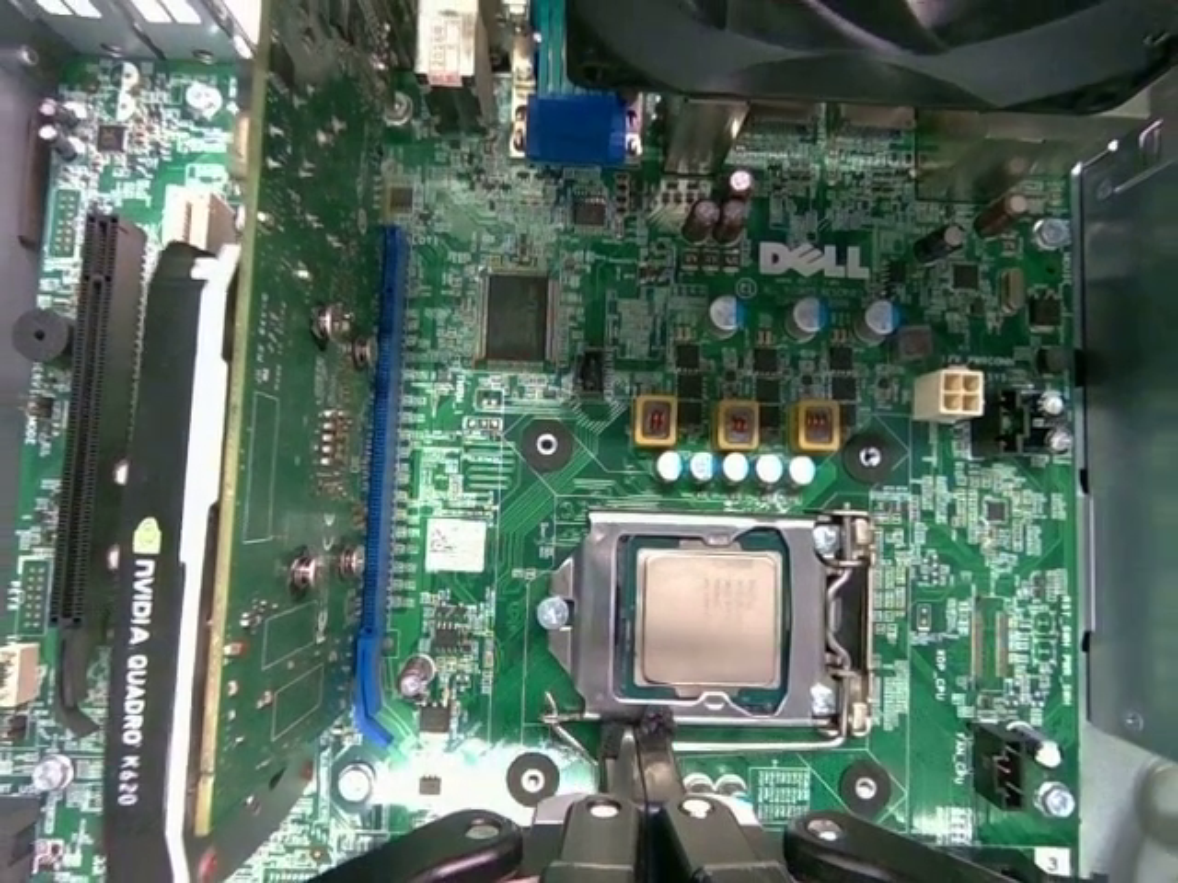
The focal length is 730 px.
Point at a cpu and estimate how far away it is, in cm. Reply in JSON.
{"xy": [713, 617], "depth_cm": 16.1}
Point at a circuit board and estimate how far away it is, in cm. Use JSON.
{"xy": [551, 424], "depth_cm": 16.8}
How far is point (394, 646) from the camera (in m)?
0.164
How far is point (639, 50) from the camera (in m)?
0.112
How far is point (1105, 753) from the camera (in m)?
0.176
